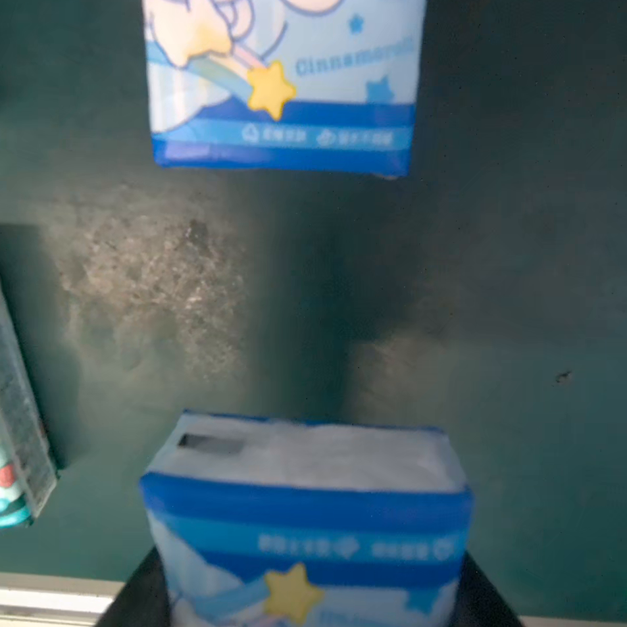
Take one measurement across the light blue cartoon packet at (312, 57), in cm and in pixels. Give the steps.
True span ≈ 5.0 cm
Opposite edges: (147, 57), (418, 57)
Apparent span = 418 - 147 = 271 px
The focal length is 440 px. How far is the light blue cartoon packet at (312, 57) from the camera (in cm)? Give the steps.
Distance from the camera = focal length * true span / apparent span = 440 * 5.0 / 271 = 8.1 cm
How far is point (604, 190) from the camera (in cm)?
11.7
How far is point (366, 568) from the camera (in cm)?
6.6
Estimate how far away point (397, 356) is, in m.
0.137
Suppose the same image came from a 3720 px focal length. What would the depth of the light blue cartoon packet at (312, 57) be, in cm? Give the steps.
Distance from the camera = focal length * true span / apparent span = 3720 * 5.0 / 271 = 68.6 cm
